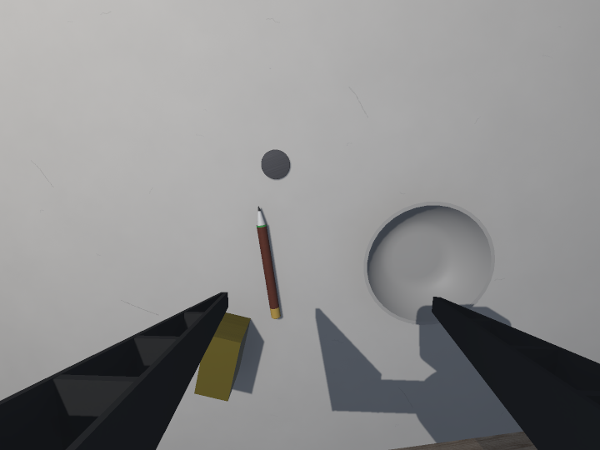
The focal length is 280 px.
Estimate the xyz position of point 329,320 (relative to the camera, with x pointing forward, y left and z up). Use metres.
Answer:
(0.275, -0.030, -0.095)

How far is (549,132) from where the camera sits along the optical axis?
235 millimetres

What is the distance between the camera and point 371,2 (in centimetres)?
22.1

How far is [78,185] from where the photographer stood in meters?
0.258

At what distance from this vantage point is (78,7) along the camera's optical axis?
9.03 inches

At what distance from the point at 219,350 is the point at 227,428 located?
0.434 feet

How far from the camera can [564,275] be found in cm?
25.8

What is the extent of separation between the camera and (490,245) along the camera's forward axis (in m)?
0.224

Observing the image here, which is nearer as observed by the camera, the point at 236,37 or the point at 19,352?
the point at 236,37

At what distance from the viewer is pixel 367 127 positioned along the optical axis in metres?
0.239

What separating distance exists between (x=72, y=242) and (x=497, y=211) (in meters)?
0.402

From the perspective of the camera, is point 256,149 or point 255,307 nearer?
point 256,149

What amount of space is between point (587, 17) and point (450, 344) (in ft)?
0.984

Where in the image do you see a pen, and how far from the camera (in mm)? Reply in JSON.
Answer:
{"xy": [267, 266], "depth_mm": 256}

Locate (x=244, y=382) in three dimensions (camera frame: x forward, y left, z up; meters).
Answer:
(0.291, 0.059, -0.167)

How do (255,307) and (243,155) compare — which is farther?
(255,307)

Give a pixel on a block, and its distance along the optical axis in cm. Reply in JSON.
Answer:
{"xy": [222, 358], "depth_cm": 24.0}

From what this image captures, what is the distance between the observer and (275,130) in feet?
0.795

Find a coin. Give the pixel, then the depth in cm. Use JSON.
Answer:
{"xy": [275, 164], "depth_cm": 24.6}

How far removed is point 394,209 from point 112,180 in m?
0.262
